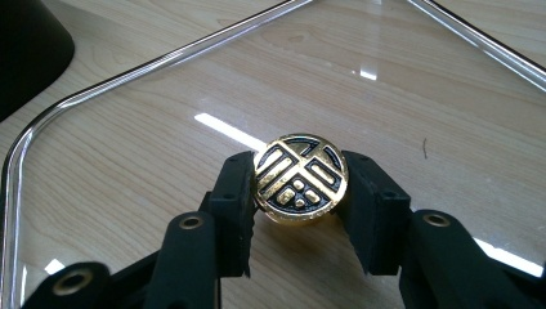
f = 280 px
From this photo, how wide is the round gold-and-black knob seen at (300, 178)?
Best guess: 1.2 in.
